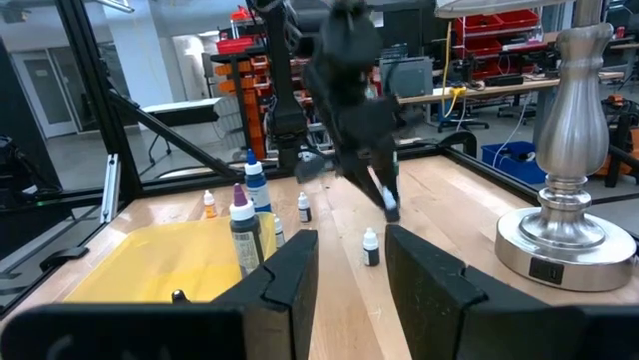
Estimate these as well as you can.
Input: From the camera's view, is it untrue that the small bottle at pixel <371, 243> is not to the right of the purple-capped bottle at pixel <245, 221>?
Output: Yes
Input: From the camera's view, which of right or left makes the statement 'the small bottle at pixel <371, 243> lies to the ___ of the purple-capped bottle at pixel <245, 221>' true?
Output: Right
